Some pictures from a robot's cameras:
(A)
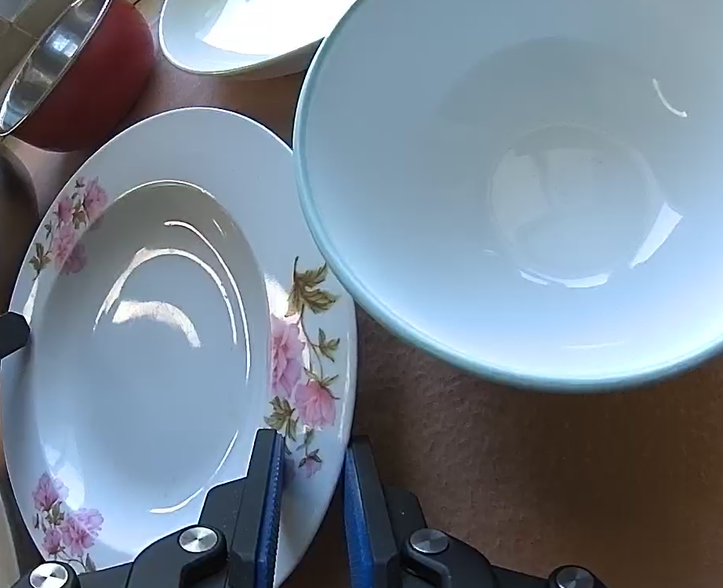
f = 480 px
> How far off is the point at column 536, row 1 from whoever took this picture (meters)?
0.116
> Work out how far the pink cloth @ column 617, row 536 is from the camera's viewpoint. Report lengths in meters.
0.108
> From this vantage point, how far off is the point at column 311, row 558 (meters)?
0.143
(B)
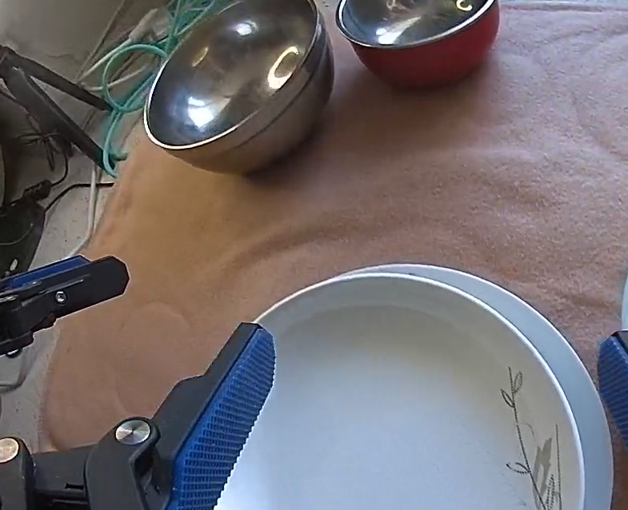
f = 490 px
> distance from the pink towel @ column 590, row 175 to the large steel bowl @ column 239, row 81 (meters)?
0.250
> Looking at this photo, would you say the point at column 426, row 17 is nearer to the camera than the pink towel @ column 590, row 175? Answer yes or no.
No.
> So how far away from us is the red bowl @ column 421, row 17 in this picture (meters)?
0.320
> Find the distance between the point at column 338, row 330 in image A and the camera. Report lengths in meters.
0.122
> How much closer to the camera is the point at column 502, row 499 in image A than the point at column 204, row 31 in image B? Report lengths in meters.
0.227
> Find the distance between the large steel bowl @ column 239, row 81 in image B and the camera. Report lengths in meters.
0.348
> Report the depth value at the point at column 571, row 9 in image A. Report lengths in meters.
0.113
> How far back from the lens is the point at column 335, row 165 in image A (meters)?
0.122
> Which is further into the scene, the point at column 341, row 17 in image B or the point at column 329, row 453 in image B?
point at column 341, row 17 in image B
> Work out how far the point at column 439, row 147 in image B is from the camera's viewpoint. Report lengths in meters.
0.287
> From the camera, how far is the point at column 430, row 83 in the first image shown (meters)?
0.135
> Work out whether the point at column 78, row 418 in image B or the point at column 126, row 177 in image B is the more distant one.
point at column 126, row 177 in image B
